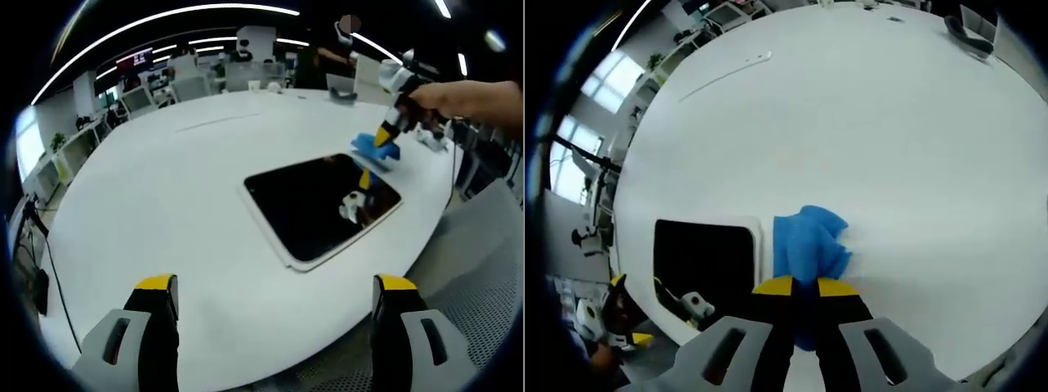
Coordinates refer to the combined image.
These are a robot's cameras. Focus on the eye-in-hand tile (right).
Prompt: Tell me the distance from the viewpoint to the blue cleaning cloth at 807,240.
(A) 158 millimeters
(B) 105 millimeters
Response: B

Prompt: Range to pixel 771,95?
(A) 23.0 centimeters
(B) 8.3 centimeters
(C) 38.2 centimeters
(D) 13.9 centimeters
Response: A

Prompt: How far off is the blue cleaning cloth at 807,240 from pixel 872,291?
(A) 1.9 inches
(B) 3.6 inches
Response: B

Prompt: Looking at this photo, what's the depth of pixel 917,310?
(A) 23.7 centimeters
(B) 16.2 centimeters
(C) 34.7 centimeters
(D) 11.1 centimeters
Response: D

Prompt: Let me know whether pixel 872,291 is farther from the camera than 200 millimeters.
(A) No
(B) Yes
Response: A

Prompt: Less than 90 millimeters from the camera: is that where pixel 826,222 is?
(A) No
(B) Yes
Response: A

